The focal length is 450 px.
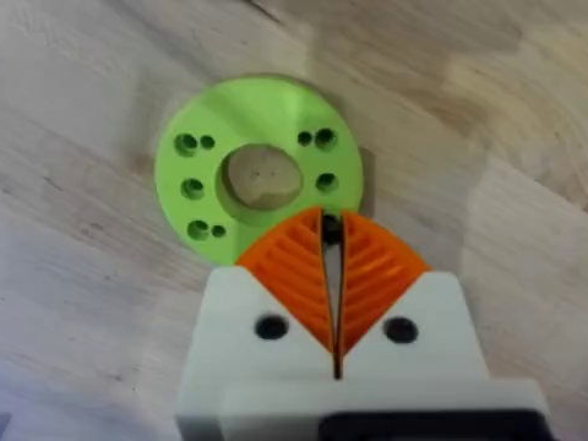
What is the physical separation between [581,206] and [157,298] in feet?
0.712

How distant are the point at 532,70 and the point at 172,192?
161mm

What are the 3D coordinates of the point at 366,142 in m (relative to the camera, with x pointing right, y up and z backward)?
(0.033, 0.035, -0.199)

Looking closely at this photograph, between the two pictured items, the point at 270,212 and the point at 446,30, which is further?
the point at 270,212

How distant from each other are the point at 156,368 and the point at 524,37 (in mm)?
245

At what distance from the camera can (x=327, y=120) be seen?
0.581 feet

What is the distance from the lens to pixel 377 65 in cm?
18.5

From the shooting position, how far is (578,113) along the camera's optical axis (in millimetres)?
191

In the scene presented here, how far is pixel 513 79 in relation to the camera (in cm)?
18.6

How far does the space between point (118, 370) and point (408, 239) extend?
174mm

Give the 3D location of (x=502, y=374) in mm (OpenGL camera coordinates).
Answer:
(123, -91, -257)

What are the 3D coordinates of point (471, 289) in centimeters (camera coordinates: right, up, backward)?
(9.3, -3.7, -23.1)

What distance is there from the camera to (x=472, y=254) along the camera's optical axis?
8.75 inches

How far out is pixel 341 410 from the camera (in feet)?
0.336

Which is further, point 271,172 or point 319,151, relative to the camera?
point 271,172

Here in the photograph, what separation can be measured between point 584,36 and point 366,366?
0.540ft

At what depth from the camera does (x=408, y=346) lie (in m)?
0.129

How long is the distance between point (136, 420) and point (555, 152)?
0.887ft

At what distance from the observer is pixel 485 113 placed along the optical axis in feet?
0.631

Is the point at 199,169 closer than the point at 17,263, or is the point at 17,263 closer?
the point at 199,169

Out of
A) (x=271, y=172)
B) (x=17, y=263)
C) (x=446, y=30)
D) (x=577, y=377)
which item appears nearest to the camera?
(x=446, y=30)

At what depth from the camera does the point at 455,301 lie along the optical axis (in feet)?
0.473

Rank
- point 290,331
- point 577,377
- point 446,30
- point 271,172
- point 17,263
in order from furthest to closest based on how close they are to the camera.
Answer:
point 577,377, point 17,263, point 271,172, point 446,30, point 290,331
